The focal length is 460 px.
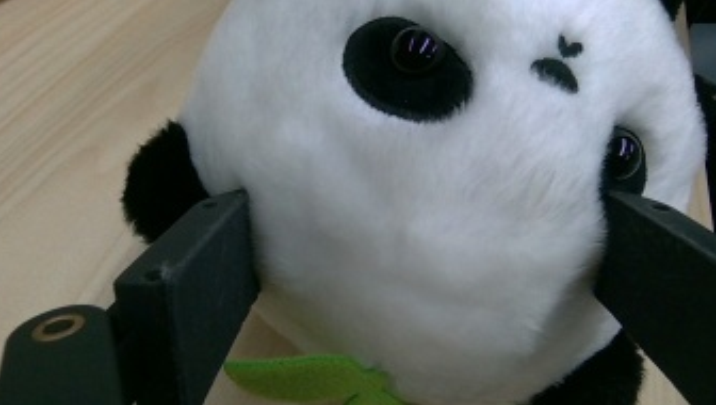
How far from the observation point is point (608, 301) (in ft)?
0.26

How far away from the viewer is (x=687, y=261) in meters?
0.06

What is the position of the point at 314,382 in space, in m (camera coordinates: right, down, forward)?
(-0.008, 0.034, 0.090)

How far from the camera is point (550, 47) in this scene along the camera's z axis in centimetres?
7.2

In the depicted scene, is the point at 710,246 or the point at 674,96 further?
the point at 674,96

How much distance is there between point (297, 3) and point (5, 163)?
0.15 meters

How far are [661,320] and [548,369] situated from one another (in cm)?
2.4

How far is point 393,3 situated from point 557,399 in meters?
0.08

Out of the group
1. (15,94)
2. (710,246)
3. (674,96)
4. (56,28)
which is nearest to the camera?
(710,246)

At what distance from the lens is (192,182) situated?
0.298 ft

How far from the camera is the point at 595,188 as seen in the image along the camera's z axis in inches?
2.98

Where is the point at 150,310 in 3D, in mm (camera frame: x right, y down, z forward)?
(-27, 14, 62)

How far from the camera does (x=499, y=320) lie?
77mm

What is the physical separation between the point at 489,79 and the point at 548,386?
0.202ft

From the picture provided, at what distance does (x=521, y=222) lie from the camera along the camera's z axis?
0.07m

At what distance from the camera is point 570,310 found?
0.08 metres

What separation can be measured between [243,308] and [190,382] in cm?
2.1

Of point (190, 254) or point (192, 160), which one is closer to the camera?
point (190, 254)

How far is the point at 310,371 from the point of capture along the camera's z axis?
8.8 cm

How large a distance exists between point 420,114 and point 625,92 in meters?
0.04

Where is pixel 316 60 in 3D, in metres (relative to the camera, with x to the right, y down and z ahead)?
(-0.007, -0.024, 0.077)

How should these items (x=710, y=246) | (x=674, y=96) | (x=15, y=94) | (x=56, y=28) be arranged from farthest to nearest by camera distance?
(x=56, y=28) > (x=15, y=94) > (x=674, y=96) > (x=710, y=246)

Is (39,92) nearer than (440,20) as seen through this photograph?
No
